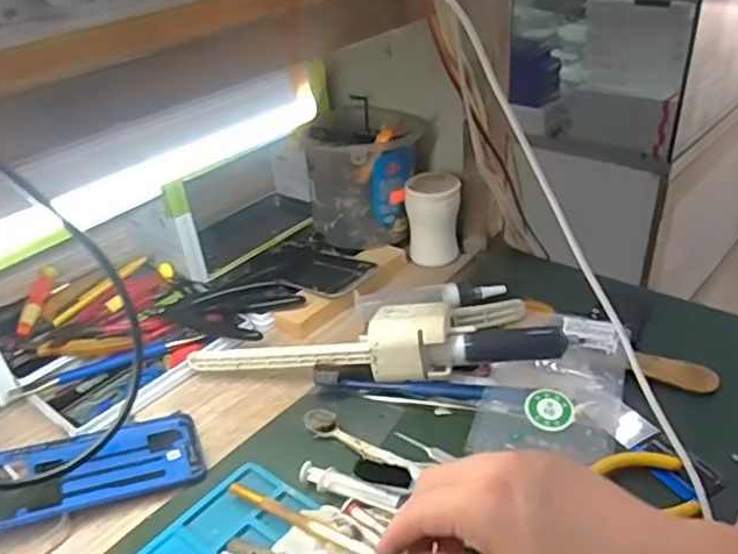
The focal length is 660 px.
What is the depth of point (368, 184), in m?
0.64
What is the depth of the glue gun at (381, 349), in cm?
53.6
